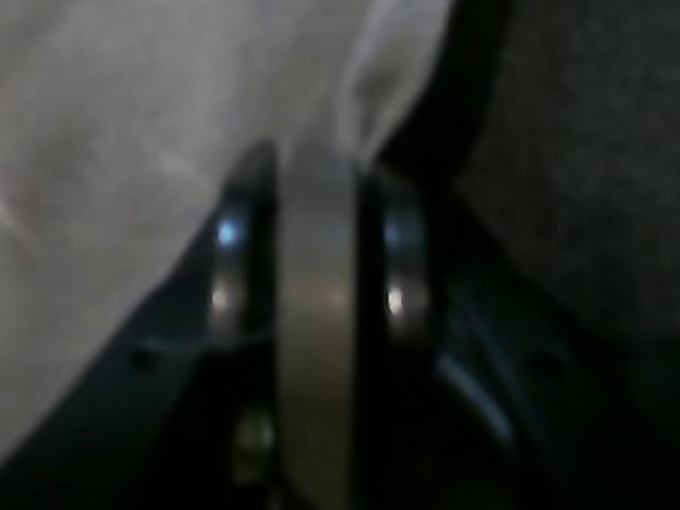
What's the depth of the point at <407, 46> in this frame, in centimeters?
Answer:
It's 12.2 centimeters away.
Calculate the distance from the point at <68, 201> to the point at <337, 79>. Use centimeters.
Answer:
Approximately 4.5 centimeters.
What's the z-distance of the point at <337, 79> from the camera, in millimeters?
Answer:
Close to 126 millimeters.
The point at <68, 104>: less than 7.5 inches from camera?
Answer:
yes
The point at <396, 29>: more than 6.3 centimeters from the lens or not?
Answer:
yes
